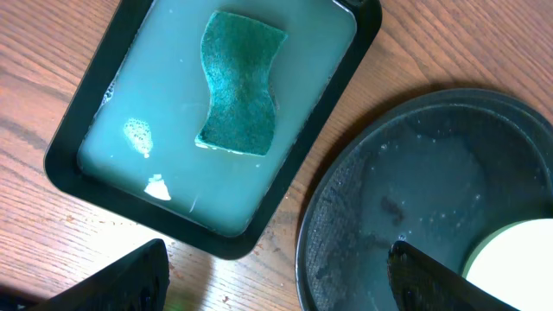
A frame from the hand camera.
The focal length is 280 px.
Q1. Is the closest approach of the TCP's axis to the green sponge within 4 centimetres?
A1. no

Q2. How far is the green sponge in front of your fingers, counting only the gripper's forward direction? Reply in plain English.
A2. The green sponge lies ahead of the gripper tips, along the gripper axis, by 18.6 centimetres.

